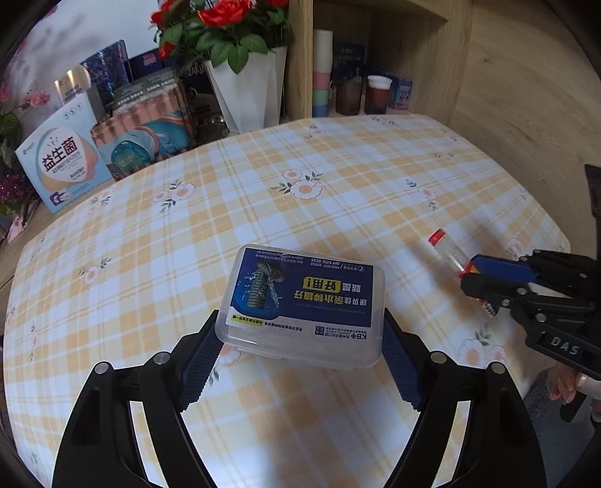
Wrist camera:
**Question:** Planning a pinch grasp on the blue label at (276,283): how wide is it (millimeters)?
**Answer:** 30 mm

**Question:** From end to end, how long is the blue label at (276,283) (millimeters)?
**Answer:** 64 mm

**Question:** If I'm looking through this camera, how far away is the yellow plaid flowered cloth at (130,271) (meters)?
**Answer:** 0.214 m

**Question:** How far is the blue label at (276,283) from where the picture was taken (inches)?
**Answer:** 4.2 in

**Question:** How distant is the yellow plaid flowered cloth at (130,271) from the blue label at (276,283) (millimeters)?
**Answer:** 213 mm

